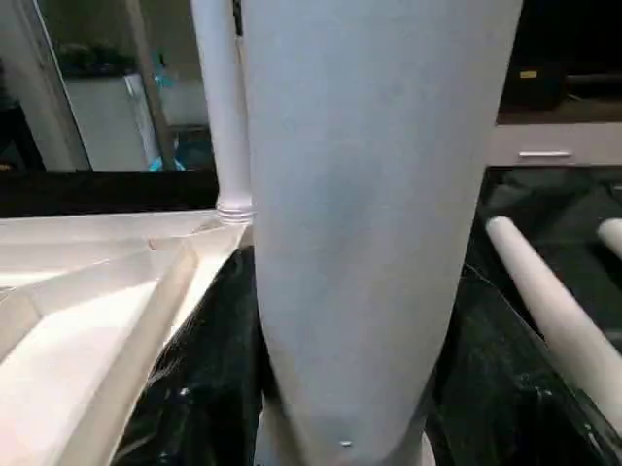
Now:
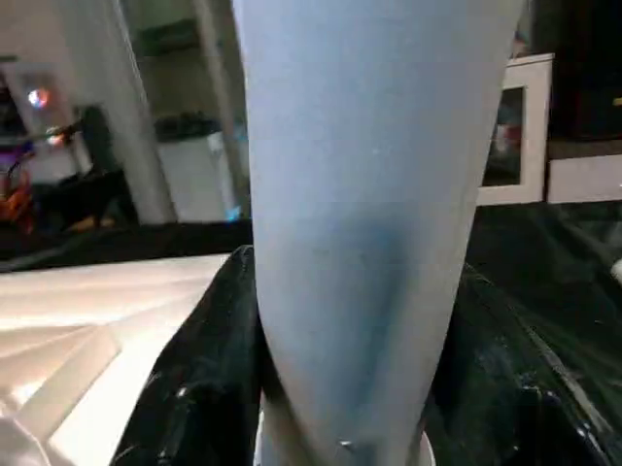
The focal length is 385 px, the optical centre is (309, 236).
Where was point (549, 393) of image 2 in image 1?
on the gripper
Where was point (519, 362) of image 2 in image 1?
on the gripper
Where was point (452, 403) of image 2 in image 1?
on the gripper
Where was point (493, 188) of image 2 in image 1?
hidden
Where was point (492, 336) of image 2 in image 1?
on the gripper
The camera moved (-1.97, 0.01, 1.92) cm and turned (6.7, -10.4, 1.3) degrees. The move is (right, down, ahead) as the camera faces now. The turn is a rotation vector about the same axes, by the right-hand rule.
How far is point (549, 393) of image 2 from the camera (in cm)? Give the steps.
In image 1: it moves with the camera, so can't triangulate
Depth ≈ 5.1 cm
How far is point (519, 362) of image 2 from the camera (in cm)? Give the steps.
In image 1: it moves with the camera, so can't triangulate
Depth ≈ 5.6 cm
